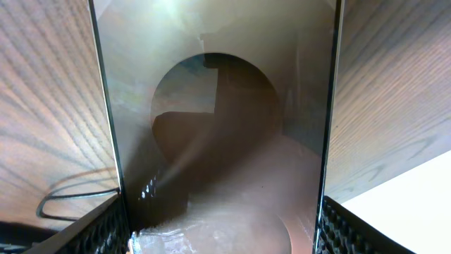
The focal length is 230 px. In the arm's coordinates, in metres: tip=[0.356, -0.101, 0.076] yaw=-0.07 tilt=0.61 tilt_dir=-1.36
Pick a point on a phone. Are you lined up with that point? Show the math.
Phone: pixel (218, 67)
Spot straight below the gripper: (225, 208)
Offset right in the image ~ 0.005 m (measured parallel to the ground, though from here the point appears left of the landing spot)
Offset up in the image ~ 0.040 m
Image right, in the arm's axes = (cos(yaw), sin(yaw)) = (cos(-0.07), sin(-0.07)) = (0.998, -0.070)
Image up, in the arm's axes = (-sin(yaw), cos(yaw)) = (0.070, 0.998)
Move = offset right * image right + offset up * image up = 0.005 * (0.998, -0.070) + 0.040 * (0.070, 0.998) = (0.008, 0.040) m
New position = tip + move = (0.356, -0.101) + (0.008, 0.040) = (0.364, -0.061) m
Distance to move = sqrt(0.008**2 + 0.040**2) = 0.041 m
Lined up (within 0.02 m)? 0.041 >= 0.02, so no
